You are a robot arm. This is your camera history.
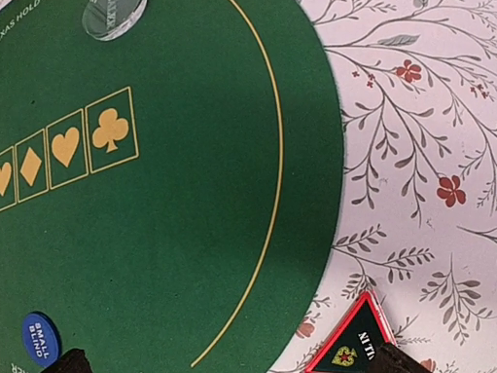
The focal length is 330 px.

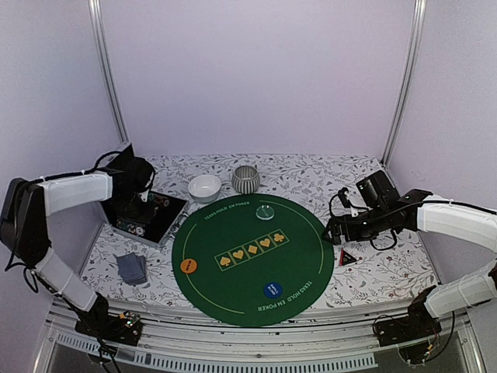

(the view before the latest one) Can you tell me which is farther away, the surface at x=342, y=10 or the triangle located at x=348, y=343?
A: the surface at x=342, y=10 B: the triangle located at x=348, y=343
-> A
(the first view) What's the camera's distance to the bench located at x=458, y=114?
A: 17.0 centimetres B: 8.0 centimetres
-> A
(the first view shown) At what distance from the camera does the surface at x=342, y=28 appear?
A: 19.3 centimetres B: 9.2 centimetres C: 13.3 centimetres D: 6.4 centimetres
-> A
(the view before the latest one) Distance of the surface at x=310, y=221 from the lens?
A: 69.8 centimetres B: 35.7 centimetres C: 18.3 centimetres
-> C
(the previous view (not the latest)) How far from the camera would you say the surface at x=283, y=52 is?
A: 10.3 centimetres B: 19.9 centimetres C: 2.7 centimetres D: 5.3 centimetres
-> B
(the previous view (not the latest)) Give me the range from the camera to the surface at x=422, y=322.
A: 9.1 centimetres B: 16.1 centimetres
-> B
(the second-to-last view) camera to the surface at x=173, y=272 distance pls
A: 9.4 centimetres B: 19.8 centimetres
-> B
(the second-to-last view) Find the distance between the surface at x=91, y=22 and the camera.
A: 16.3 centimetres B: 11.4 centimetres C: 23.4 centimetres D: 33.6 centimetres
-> C
